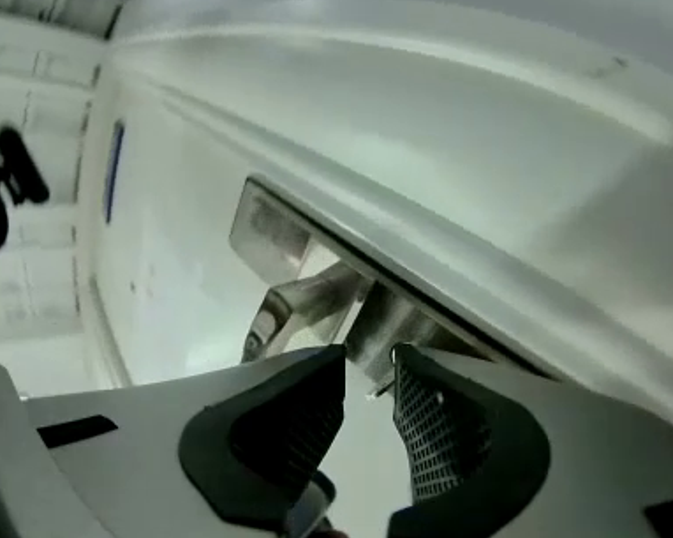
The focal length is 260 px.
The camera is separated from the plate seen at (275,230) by 21 cm.
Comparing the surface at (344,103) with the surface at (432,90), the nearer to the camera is the surface at (432,90).
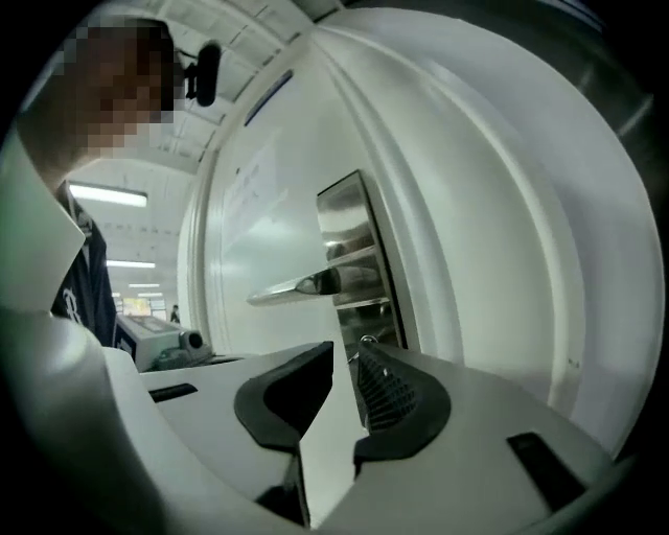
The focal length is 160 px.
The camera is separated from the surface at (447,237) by 9 cm.
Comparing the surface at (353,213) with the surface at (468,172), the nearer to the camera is the surface at (468,172).
